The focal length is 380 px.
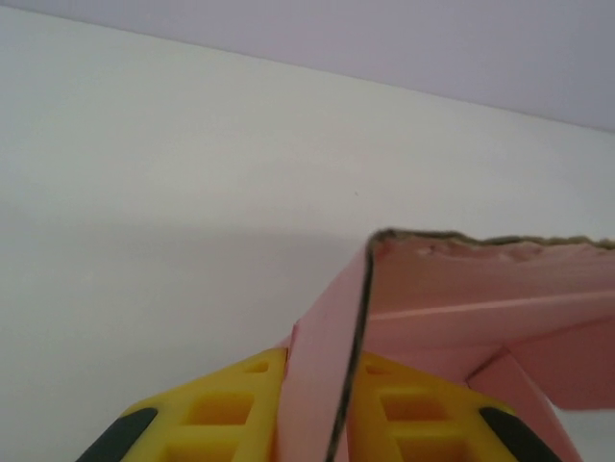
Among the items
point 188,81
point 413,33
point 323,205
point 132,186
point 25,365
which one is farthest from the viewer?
point 413,33

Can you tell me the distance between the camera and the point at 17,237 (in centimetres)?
21.3

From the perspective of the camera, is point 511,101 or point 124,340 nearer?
point 124,340

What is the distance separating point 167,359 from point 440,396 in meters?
0.16

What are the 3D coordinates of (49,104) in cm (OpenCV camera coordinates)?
(-20.0, -9.9, 29.3)

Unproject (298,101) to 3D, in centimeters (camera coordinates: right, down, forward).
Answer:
(-0.6, -13.5, 39.4)

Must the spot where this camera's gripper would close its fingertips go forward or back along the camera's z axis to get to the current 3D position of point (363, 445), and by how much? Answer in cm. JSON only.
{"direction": "back", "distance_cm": 3.7}

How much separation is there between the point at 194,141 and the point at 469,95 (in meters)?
0.40

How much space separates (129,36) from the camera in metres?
0.39

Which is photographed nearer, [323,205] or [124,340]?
[124,340]

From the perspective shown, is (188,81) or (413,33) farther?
(413,33)

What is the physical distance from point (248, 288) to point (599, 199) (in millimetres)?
425

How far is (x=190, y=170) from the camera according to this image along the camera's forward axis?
0.28m

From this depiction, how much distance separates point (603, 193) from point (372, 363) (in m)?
0.50

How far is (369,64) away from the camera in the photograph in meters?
0.48

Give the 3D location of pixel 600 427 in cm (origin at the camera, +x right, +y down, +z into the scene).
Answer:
(18.1, 12.0, 22.9)

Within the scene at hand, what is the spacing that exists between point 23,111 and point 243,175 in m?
0.17

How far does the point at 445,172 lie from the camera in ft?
1.24

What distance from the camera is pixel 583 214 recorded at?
39.6 centimetres

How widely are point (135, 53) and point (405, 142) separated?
288 mm

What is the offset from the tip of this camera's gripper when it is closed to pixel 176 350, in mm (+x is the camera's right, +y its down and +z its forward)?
(-69, 28, 102)

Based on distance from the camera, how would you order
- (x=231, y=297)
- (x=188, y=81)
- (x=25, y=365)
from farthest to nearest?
(x=188, y=81) → (x=231, y=297) → (x=25, y=365)

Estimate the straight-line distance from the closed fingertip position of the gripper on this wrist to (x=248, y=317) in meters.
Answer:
0.13

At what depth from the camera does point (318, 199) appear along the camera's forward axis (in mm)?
301

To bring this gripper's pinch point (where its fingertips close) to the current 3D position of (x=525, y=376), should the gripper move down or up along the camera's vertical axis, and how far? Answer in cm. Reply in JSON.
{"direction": "down", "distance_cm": 3.4}

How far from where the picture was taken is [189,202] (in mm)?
264

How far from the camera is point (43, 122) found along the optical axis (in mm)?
278
